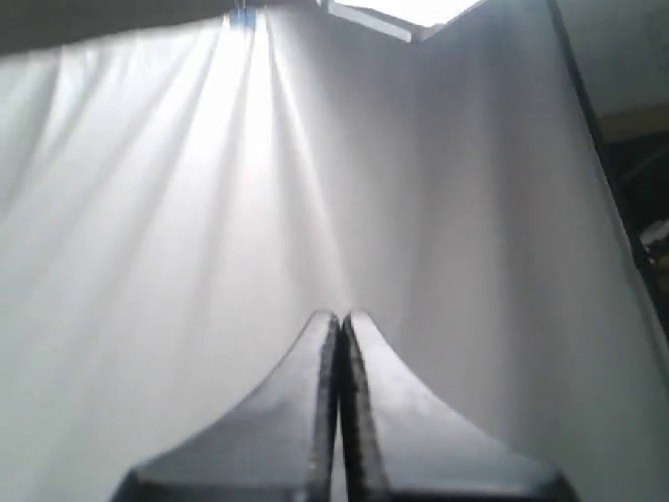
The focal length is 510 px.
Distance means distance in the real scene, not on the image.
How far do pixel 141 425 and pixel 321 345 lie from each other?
0.366 m

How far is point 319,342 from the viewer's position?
97 millimetres

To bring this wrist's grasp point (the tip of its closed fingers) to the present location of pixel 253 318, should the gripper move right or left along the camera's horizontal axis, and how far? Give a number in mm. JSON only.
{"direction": "left", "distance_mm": 69}

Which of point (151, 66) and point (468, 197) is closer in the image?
point (151, 66)

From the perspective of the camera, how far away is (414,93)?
1.662 ft

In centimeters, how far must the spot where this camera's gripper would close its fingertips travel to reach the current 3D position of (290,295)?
32.8

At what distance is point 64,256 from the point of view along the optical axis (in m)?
0.419

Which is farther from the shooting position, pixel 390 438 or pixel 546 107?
pixel 546 107

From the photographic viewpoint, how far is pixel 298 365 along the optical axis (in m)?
0.088

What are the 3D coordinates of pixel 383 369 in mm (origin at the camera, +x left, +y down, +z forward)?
(-8, 23, 87)

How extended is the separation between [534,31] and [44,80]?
0.476 meters

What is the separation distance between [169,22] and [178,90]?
0.063 metres

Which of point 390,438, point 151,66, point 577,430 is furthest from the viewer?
point 577,430

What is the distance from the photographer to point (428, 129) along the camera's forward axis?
1.665ft

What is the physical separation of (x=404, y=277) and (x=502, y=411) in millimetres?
157

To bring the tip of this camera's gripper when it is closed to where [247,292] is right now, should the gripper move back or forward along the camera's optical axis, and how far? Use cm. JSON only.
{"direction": "forward", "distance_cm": 31.8}

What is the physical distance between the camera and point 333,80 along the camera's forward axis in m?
0.484

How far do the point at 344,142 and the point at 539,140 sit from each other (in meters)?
0.212

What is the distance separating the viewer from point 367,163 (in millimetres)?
485

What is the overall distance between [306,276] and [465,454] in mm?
394

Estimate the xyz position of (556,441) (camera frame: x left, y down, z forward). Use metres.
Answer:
(-0.214, 0.203, 0.498)

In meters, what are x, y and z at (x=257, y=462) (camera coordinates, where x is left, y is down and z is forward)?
(0.008, 0.025, 0.057)

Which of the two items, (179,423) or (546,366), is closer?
(179,423)

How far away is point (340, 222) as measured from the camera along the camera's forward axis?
0.469 meters

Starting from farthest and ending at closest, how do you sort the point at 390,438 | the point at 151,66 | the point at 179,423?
1. the point at 151,66
2. the point at 179,423
3. the point at 390,438

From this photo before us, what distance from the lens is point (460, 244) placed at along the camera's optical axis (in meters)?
0.503

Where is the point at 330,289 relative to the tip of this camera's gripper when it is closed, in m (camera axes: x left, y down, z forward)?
(0.004, 0.019, 0.336)
